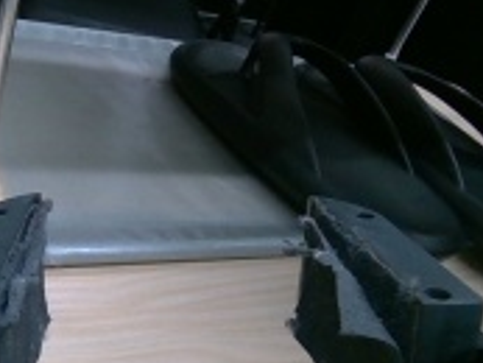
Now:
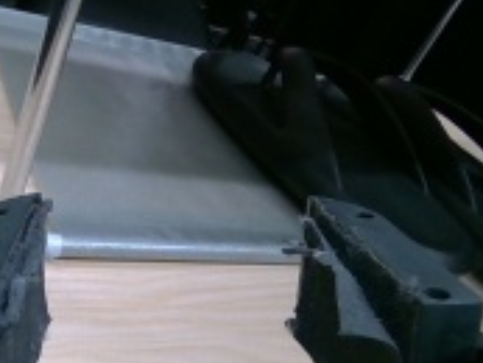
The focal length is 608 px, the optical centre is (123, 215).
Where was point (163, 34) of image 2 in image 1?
[145, 27]
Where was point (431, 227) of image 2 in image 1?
[415, 210]
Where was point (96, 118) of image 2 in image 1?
[68, 120]
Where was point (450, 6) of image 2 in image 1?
out of view
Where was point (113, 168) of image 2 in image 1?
[84, 171]
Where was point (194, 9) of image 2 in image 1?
out of view
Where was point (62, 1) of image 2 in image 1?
out of view
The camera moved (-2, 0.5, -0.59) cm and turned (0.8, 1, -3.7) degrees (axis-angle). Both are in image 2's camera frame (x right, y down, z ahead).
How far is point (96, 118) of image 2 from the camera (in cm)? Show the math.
Same point in image 1: (68, 120)
Lens distortion: small
Without the rotation = (68, 120) rotated by (-0.8, -1, 3.7) degrees = (63, 125)
Parallax in x = 63 - 96 = -33 px
Pixels from centre = 63 - 123 = -60 px
Depth = (focal length * move right - pixels from centre * move ahead) / parallax = (608 * (-2) - (-60) * (-0.59)) / (-33) = (-1216 - 35.4) / (-33) = -1251.4 / (-33) = 37.9 cm
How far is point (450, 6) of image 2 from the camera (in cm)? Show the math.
Same point in image 1: out of view, so can't triangulate
Depth by eye: about 58.4 cm
